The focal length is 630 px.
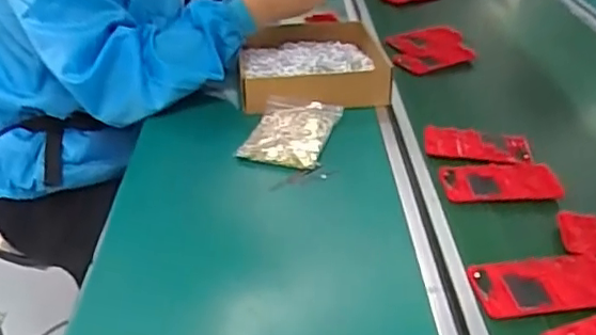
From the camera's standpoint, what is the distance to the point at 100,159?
94.4cm

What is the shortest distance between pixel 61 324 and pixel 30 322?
7.6 cm

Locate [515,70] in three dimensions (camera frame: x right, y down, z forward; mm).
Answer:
(353, -157, 1022)

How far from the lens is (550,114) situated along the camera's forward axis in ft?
3.578

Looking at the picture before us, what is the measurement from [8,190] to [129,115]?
0.784 ft

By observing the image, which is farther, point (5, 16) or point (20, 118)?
point (20, 118)

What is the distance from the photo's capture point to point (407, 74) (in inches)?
38.58

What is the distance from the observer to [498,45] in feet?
3.234

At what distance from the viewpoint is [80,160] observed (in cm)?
95.8

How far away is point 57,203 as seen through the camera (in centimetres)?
92.5

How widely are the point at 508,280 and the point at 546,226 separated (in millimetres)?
109

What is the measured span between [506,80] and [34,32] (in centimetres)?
71.8

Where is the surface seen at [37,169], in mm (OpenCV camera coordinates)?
(-378, 2, 914)

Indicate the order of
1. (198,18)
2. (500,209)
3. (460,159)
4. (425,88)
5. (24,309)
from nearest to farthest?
1. (500,209)
2. (460,159)
3. (198,18)
4. (425,88)
5. (24,309)

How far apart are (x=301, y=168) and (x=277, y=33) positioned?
0.385 meters

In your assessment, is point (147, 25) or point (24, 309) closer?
point (147, 25)

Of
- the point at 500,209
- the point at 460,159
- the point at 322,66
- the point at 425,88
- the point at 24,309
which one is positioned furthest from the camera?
the point at 24,309

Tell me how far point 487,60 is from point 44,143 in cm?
69.8

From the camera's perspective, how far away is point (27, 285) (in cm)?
148.0

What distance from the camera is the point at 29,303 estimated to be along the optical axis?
148.4cm

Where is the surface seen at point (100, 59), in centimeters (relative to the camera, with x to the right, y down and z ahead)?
(-25.9, -14.3, 82.6)

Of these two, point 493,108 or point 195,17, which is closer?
point 195,17

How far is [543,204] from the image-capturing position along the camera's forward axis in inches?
25.94
